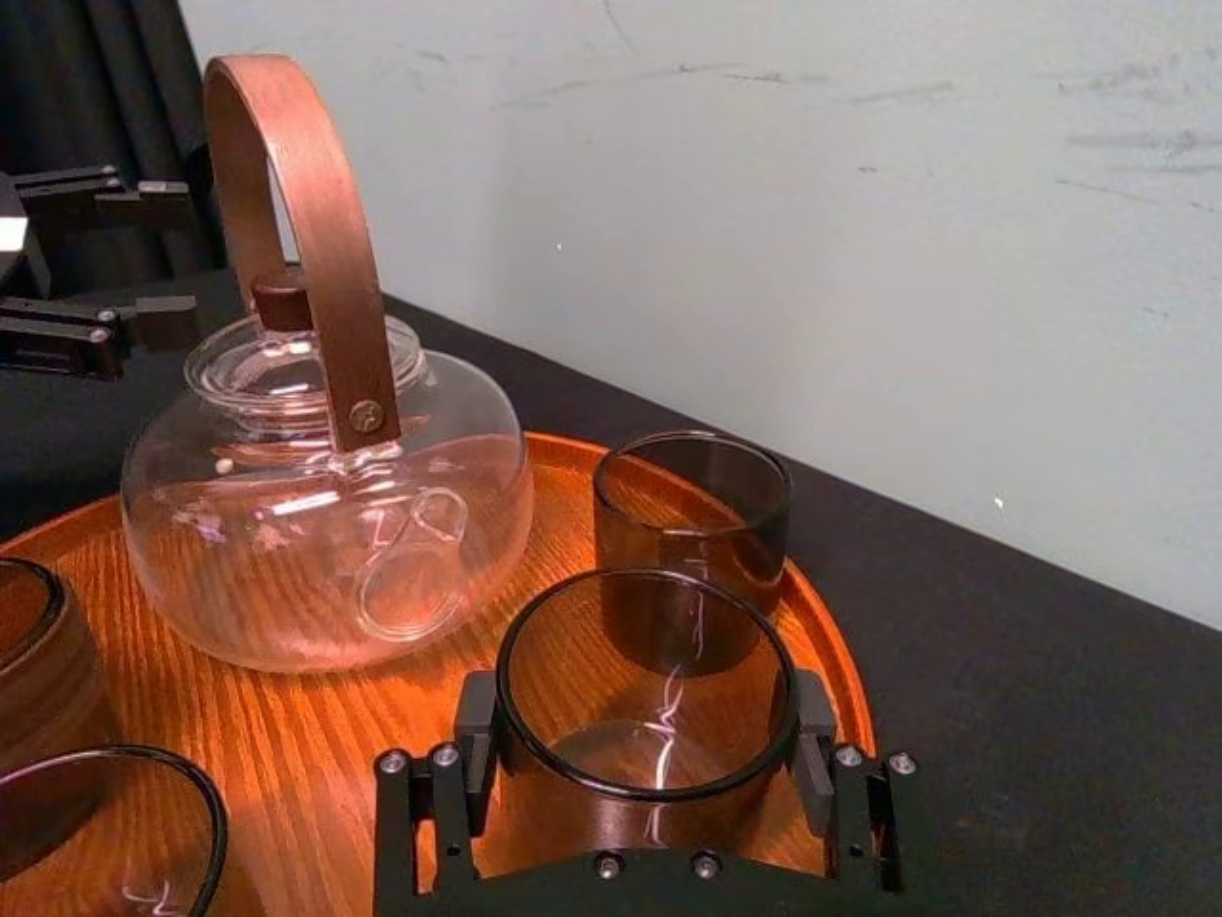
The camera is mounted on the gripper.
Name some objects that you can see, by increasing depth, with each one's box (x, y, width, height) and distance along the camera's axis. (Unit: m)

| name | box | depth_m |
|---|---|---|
| glass teapot | [122, 55, 411, 617] | 0.227 |
| round wooden tray | [0, 434, 874, 481] | 0.228 |

